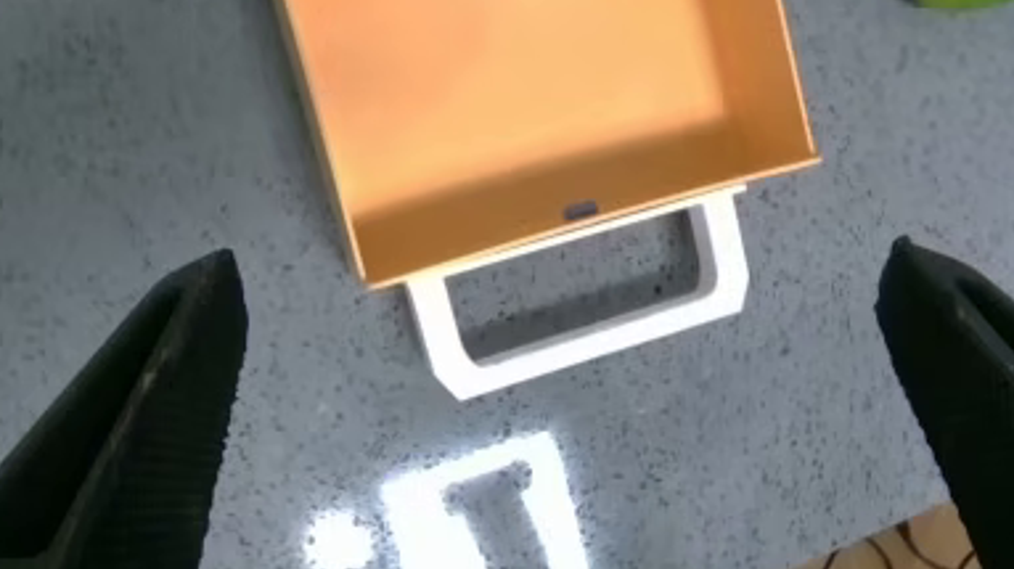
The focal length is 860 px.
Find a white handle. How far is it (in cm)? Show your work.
Pixel: (472, 377)
Opposite edges: (425, 343), (743, 251)
Size in pixels = √((743 − 425)² + (343 − 251)²) = 331 px
Actual size ≈ 14.6 cm
Depth = focal length × actual size ÷ size in pixels = 860 × 14.6 ÷ 331 = 37.9 cm
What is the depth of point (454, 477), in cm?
38.7
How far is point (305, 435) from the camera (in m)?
0.371
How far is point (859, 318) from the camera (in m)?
0.434
